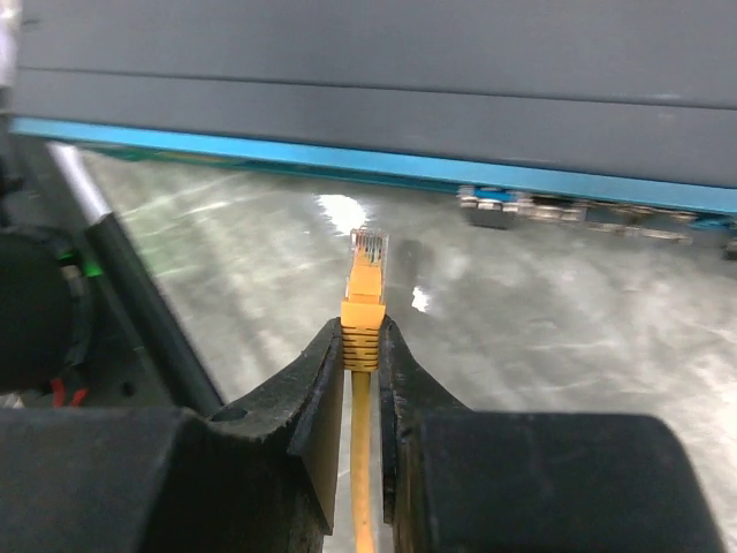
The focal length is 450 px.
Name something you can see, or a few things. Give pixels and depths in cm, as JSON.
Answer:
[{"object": "orange plug", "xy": [366, 277], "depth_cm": 13.7}]

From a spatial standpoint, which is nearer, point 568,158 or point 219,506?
point 219,506

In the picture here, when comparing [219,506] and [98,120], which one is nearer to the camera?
[219,506]

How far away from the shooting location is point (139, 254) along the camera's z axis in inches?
7.35

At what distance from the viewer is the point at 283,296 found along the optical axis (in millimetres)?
168

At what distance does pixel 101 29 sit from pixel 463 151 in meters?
0.119

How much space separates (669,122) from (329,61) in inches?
3.17

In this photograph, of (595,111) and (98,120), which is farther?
(98,120)

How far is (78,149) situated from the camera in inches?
7.65

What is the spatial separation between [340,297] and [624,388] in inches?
3.77

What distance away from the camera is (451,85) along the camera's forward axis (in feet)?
0.354

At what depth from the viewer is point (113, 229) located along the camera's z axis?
7.39 inches

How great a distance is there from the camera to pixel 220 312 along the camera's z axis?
0.176m

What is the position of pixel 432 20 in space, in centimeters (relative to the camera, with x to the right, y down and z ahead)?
(1.3, -6.1, 10.9)

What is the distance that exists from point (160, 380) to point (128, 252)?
55 millimetres

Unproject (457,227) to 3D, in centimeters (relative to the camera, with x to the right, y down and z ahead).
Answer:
(2.7, -1.5, 15.0)

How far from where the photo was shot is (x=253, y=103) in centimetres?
12.3

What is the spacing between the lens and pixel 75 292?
0.563ft
